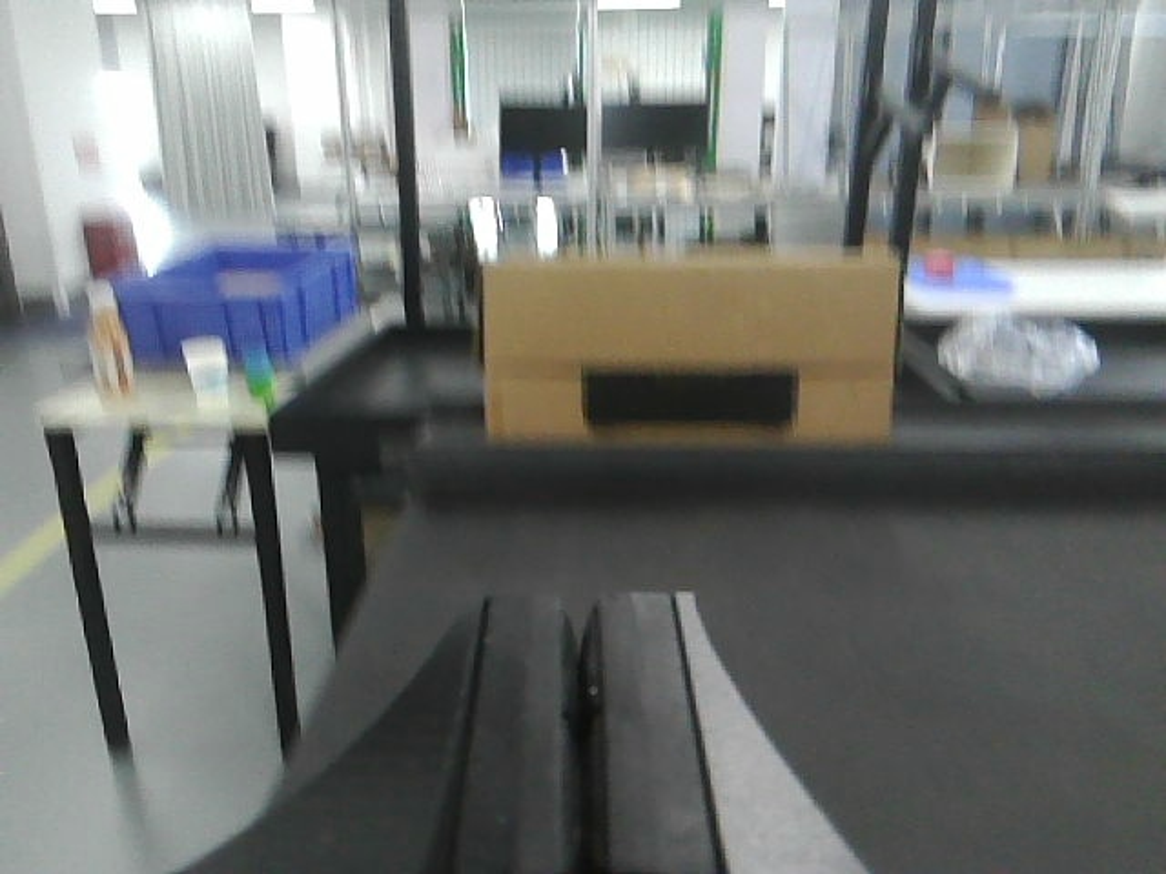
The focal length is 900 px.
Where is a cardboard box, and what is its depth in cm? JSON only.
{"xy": [711, 328], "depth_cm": 99.1}
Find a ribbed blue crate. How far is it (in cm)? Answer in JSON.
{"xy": [274, 299], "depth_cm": 153.1}
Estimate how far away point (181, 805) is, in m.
1.55
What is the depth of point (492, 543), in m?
0.95
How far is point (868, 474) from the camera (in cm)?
101.6
